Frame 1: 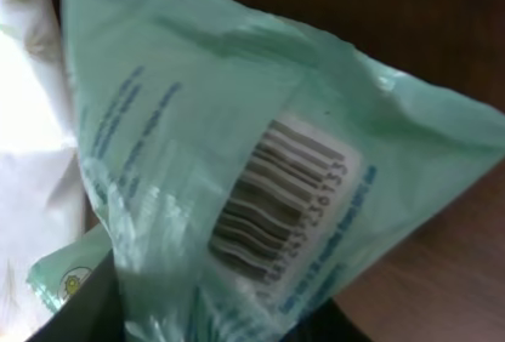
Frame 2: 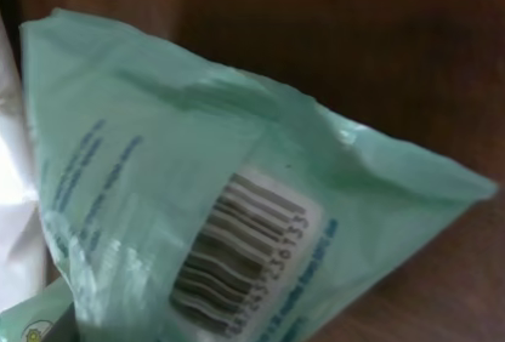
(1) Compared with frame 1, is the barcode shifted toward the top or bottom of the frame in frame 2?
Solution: bottom
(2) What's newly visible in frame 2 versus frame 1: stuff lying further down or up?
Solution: up
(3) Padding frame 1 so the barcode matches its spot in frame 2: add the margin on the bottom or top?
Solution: top
